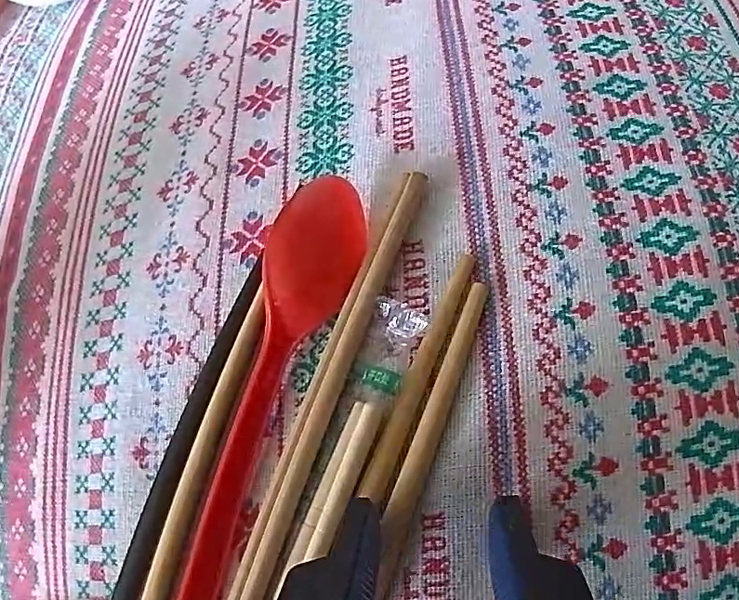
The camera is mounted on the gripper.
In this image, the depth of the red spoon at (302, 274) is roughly 0.145 m.
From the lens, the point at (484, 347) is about 0.136 m away.
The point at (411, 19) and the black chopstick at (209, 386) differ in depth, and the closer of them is the black chopstick at (209, 386).
